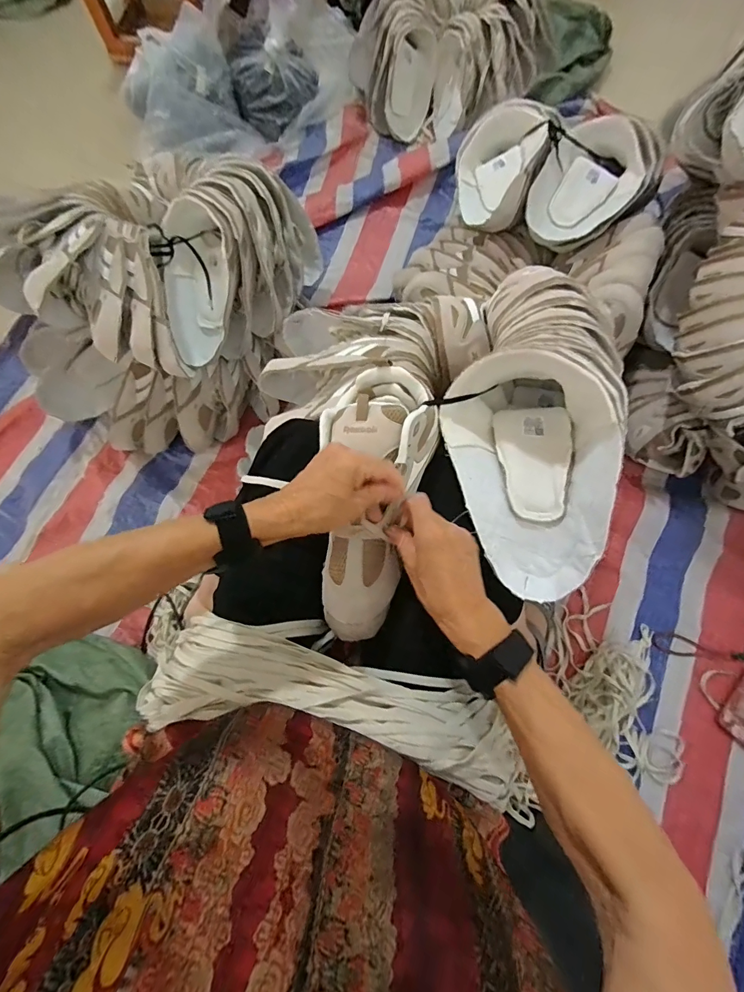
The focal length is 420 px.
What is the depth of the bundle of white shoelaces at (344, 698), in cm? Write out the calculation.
Endpoints: (140, 690), (532, 789)
Physical size ≈ 38.1 cm
Size in the image = sqrt((532 - 140)^2 + (789 - 690)^2) = 404 px
Depth = focal length * physical size / size in the image = 420 * 38.1 / 404 = 39.6 cm
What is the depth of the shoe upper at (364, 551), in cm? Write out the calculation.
Endpoints: (376, 367), (374, 634)
Physical size ≈ 26.9 cm
Size in the image = sqrt((376 - 374)^2 + (634 - 367)^2) = 267 px
Depth = focal length * physical size / size in the image = 420 * 26.9 / 267 = 42.3 cm
